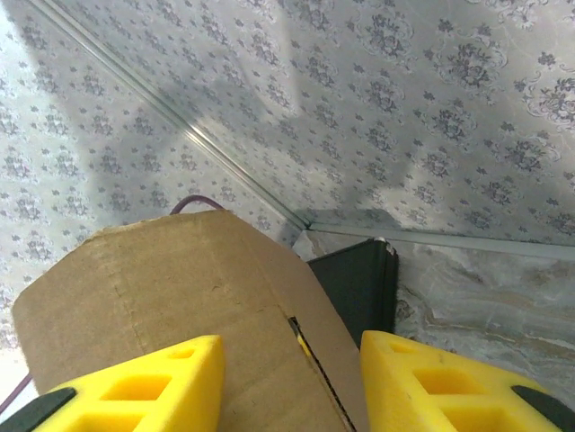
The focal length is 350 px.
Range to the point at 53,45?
Roughly 72.4 cm from the viewpoint.
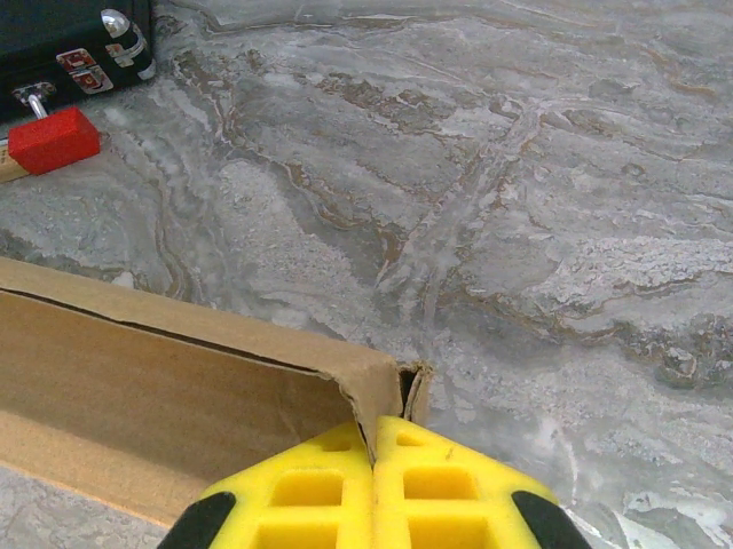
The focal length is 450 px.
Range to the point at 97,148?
Roughly 38.8 cm from the viewpoint.
